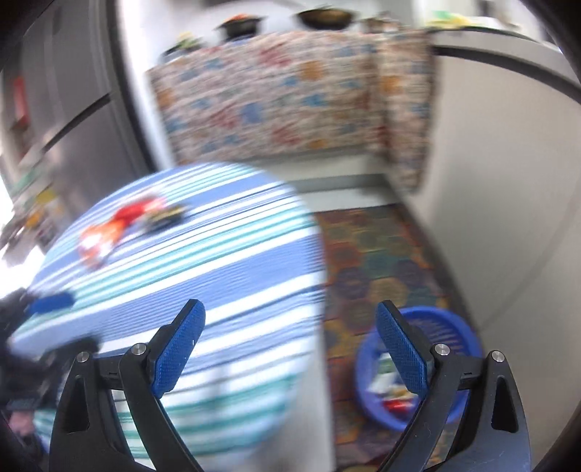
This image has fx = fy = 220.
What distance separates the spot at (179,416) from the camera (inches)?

About 5 in from the camera.

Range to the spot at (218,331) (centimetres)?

It's roughly 19 cm from the lens.

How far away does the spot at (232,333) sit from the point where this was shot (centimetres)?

Somewhere near 18 cm.

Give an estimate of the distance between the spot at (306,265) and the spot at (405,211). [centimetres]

roughly 87 cm

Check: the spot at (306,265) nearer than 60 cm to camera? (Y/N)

Y

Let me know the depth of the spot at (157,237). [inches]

12 in from the camera.

